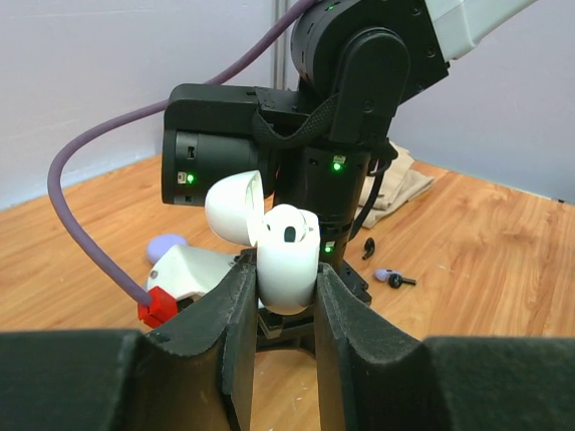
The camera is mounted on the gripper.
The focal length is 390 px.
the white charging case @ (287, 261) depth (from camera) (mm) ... 118
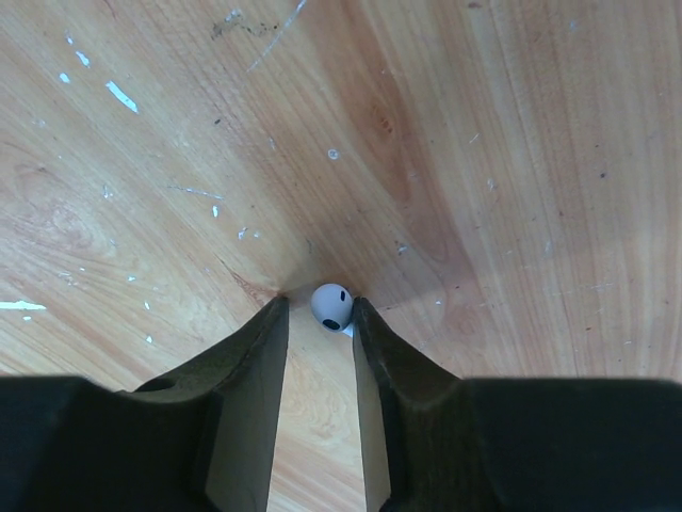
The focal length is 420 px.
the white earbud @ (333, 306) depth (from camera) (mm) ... 144
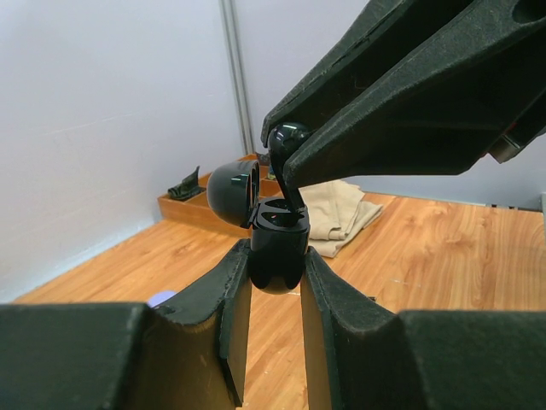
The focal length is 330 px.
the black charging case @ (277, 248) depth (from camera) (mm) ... 111
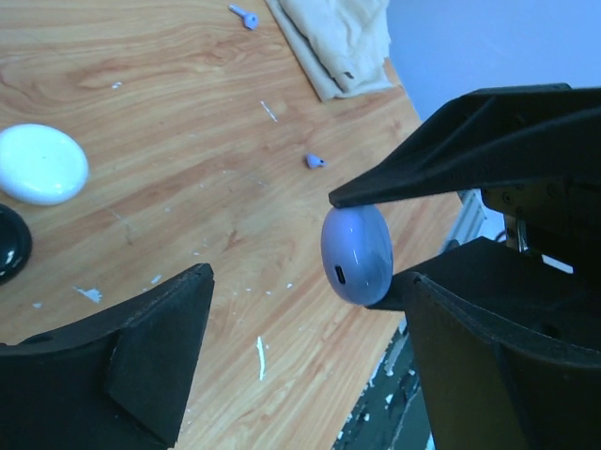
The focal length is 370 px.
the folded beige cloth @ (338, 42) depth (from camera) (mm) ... 486
